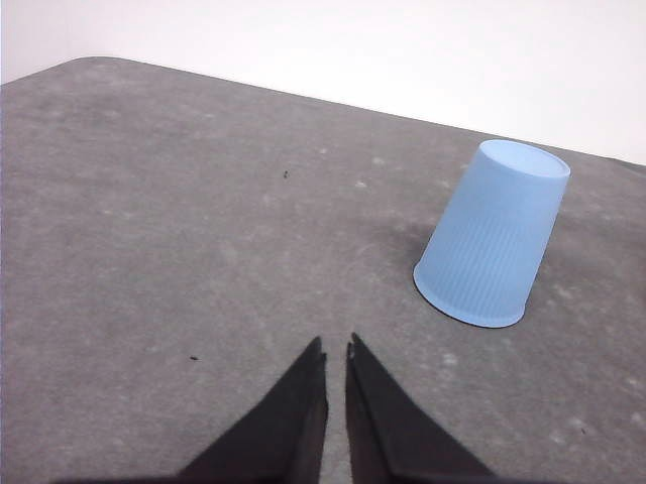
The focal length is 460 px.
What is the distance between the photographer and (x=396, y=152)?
22.64 inches

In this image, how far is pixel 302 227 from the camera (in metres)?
0.386

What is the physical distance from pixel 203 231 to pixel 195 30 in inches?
17.39

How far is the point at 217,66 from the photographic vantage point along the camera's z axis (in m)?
0.690

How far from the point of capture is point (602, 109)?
0.680 m

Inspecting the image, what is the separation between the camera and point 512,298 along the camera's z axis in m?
0.315

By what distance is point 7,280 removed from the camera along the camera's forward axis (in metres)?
0.275

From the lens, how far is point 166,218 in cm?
36.1

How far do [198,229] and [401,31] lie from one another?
452 millimetres

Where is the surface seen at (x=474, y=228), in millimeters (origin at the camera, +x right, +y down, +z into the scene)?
(90, -8, 298)

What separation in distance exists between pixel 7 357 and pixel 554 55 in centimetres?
70.3

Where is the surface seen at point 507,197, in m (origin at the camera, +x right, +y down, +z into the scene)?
(0.104, -0.027, 0.280)

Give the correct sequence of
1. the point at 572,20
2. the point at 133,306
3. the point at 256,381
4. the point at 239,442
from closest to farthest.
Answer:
the point at 239,442 → the point at 256,381 → the point at 133,306 → the point at 572,20

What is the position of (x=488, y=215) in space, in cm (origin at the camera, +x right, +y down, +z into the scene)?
(9.6, -1.6, 29.0)

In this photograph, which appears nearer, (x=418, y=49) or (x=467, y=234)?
(x=467, y=234)

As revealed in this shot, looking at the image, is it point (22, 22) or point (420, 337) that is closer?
point (420, 337)

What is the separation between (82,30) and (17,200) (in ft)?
1.495

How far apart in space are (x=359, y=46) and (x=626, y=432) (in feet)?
1.873

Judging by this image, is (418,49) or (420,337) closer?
(420,337)

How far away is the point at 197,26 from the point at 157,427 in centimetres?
60.9

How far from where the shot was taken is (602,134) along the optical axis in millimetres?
700

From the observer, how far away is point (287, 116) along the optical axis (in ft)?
2.014

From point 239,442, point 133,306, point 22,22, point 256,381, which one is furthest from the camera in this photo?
point 22,22
